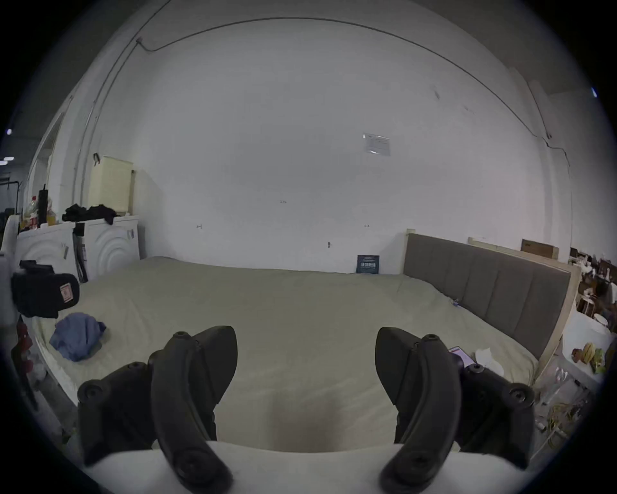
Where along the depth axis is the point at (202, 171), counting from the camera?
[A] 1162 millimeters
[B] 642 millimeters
A
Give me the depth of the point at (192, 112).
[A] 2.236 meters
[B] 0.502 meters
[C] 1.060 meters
C
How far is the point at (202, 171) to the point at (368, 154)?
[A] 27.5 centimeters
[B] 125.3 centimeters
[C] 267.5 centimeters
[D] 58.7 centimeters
B
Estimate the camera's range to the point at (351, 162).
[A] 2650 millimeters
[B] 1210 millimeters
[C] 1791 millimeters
B
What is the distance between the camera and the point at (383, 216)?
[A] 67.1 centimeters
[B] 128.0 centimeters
B
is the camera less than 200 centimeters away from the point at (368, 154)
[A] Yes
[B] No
A
